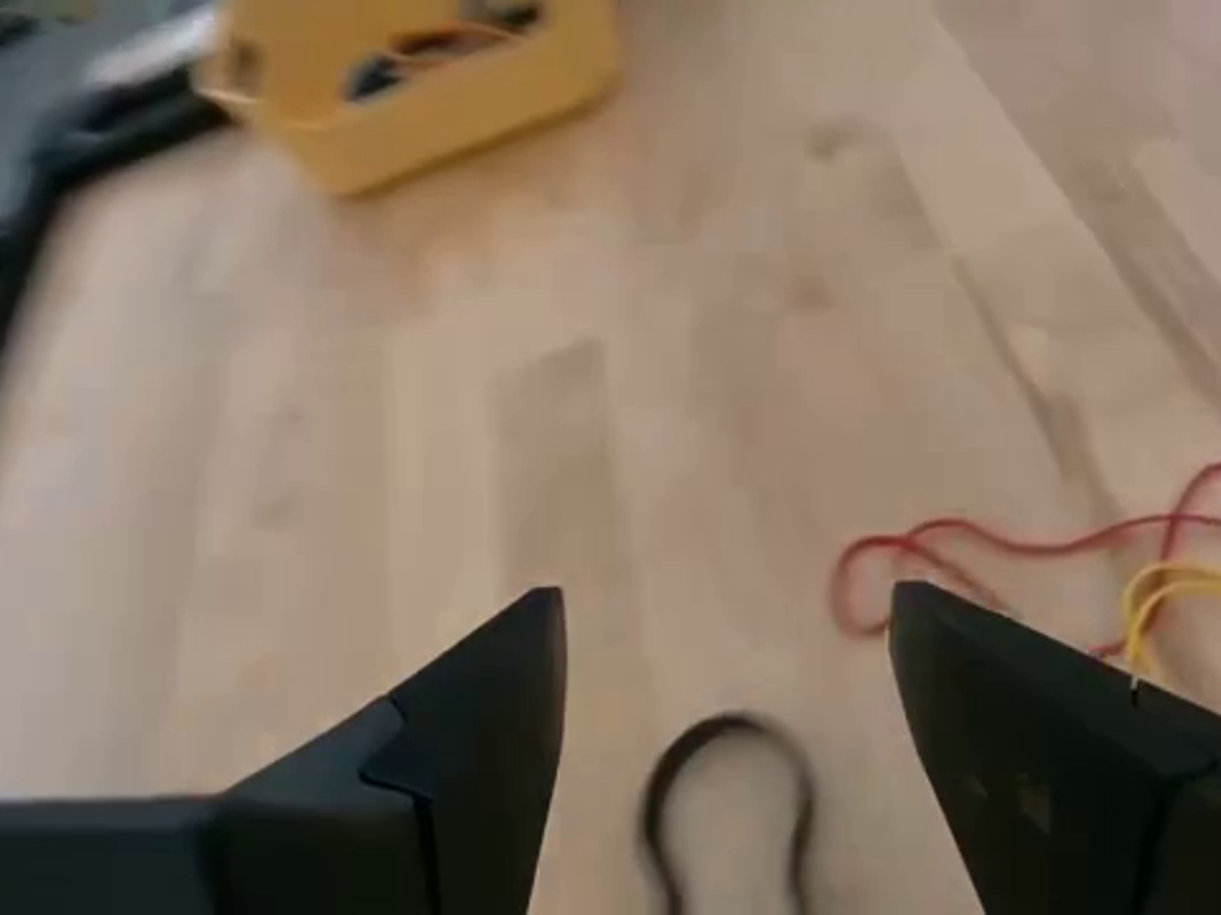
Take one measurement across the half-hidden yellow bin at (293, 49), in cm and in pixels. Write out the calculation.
True span ≈ 18.6 cm
Edge pixels: (209, 96), (599, 96)
Span in pixels = 599 − 209 = 390 px
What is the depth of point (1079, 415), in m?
0.261
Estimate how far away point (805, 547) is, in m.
0.266
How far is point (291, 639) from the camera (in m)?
0.309
